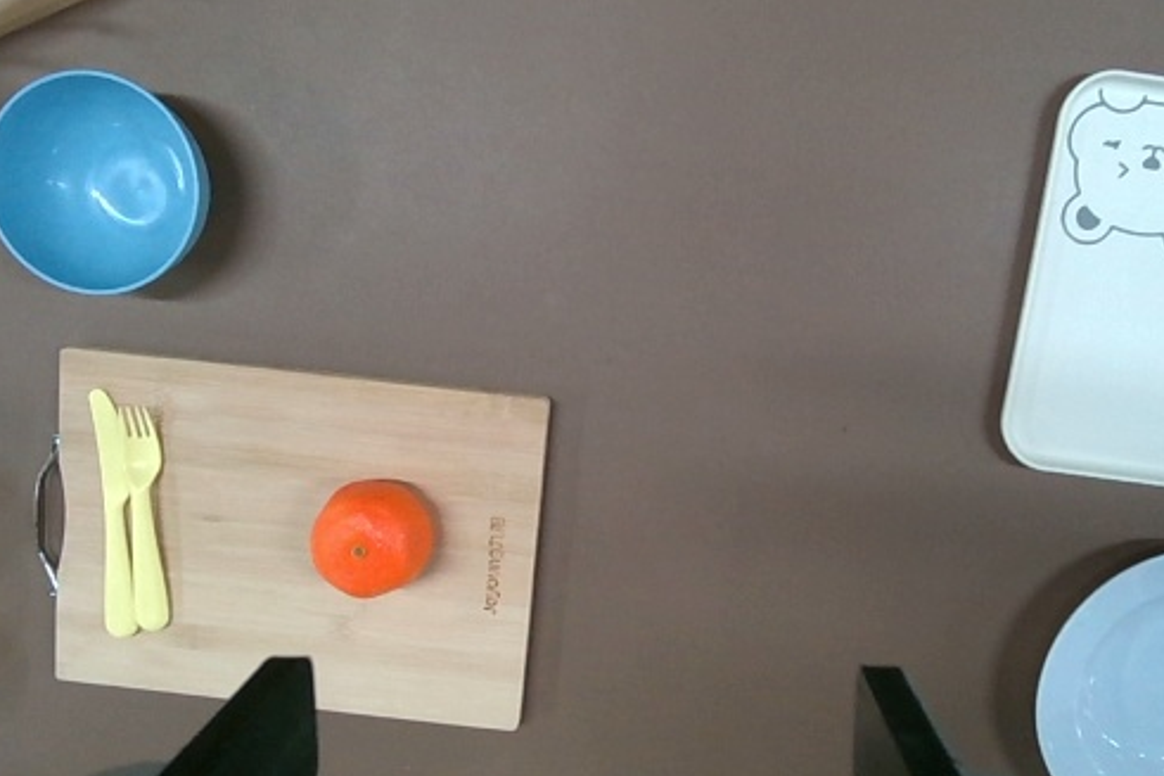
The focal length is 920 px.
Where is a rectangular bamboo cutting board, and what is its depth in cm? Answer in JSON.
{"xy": [261, 622], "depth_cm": 63.8}
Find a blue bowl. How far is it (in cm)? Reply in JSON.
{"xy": [93, 181], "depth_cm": 59.2}
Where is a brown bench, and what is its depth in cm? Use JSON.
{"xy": [664, 145], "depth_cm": 60.2}
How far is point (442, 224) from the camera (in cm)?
60.9
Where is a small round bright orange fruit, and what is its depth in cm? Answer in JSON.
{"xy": [371, 535], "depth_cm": 56.7}
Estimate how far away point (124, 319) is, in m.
0.618
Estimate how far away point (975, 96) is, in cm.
59.7
